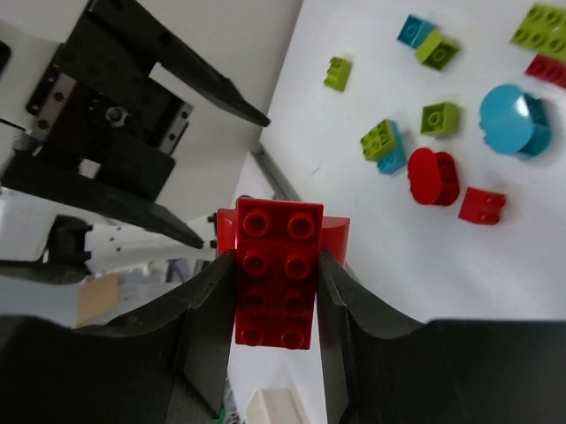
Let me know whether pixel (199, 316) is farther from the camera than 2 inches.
yep
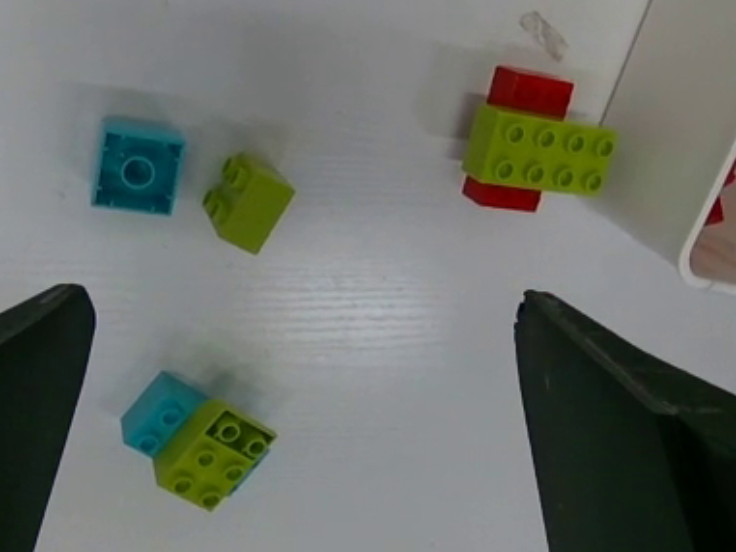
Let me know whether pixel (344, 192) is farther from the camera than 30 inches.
nope
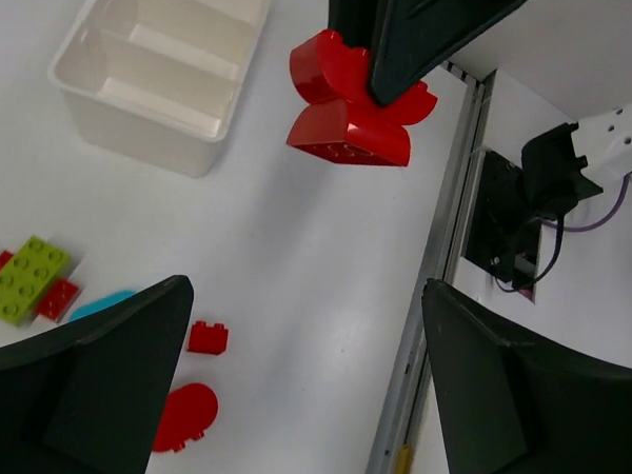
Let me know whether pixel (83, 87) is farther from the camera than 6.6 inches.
yep
